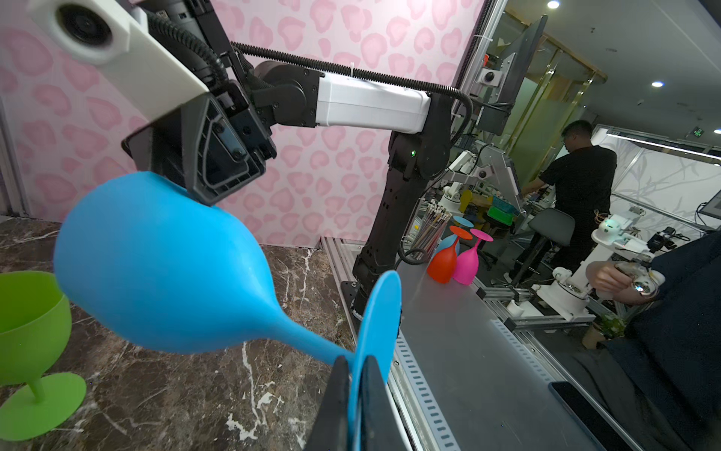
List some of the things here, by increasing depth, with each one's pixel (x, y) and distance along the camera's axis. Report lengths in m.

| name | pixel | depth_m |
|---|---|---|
| black smartphone | [605, 437] | 0.542 |
| potted plant | [610, 326] | 0.840 |
| pink wine glass | [467, 264] | 0.864 |

